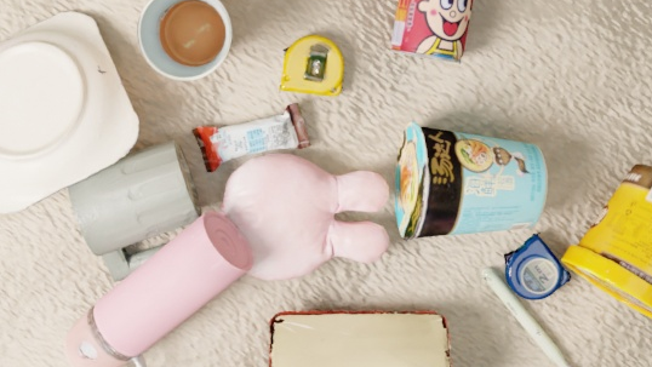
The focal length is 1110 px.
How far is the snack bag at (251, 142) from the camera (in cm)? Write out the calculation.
Edges: (201, 150), (304, 122)
Real span ~ 10.0 cm
Span in pixels = sqrt((304 - 201)**2 + (150 - 122)**2) = 107 px
Distance = focal length * real span / span in pixels = 1110 * 10.0 / 107 = 103.7 cm
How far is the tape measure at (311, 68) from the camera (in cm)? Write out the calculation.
Edges: (282, 65), (344, 65)
Real span ~ 5.7 cm
Span in pixels = 344 - 282 = 62 px
Distance = focal length * real span / span in pixels = 1110 * 5.7 / 62 = 102.0 cm
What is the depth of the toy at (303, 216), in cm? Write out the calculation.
Edges: (222, 203), (387, 203)
Real span ~ 15.4 cm
Span in pixels = 387 - 222 = 165 px
Distance = focal length * real span / span in pixels = 1110 * 15.4 / 165 = 103.6 cm
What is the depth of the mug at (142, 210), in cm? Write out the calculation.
Edges: (81, 235), (192, 177)
Real span ~ 11.6 cm
Span in pixels = sqrt((192 - 81)**2 + (235 - 177)**2) = 125 px
Distance = focal length * real span / span in pixels = 1110 * 11.6 / 125 = 103.0 cm
